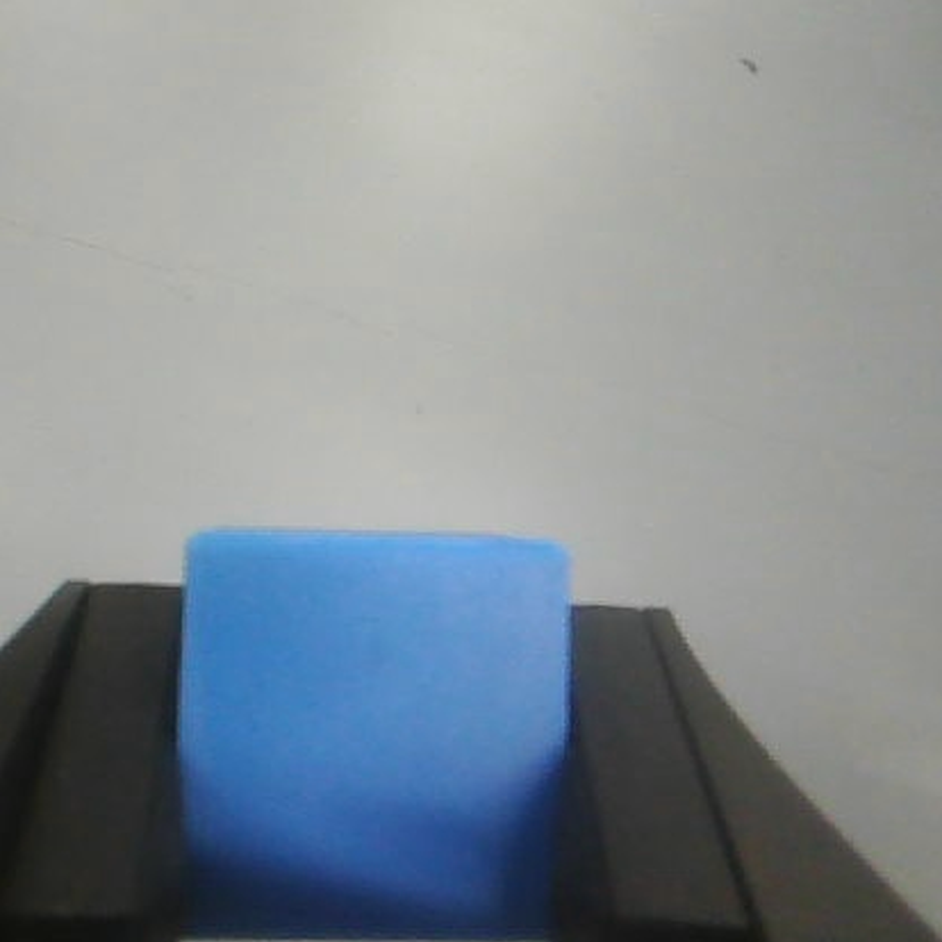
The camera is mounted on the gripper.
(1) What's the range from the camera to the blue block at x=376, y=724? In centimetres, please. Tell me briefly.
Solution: The blue block at x=376, y=724 has a depth from the camera of 9.8 centimetres.
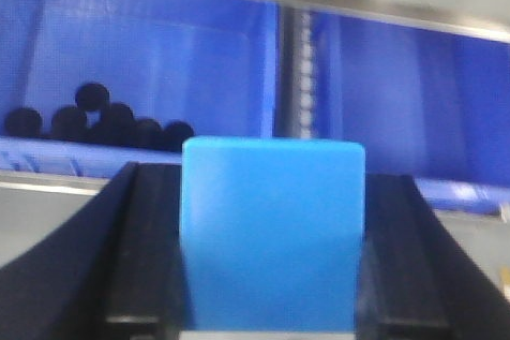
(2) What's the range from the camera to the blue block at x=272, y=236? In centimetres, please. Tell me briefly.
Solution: The blue block at x=272, y=236 has a depth from the camera of 10.0 centimetres.
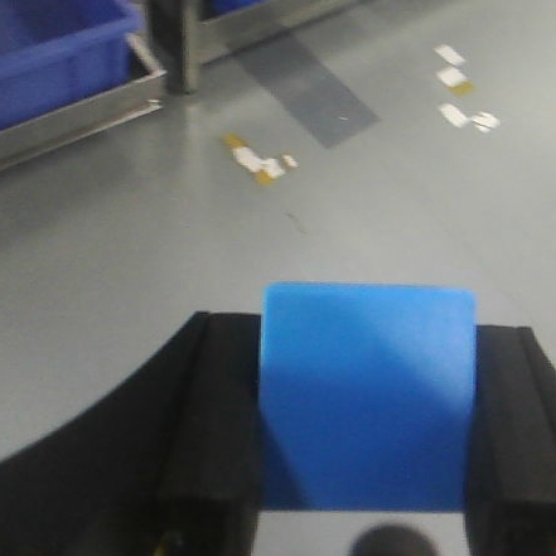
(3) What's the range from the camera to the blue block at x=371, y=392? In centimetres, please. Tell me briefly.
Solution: The blue block at x=371, y=392 has a depth from the camera of 9.9 centimetres.
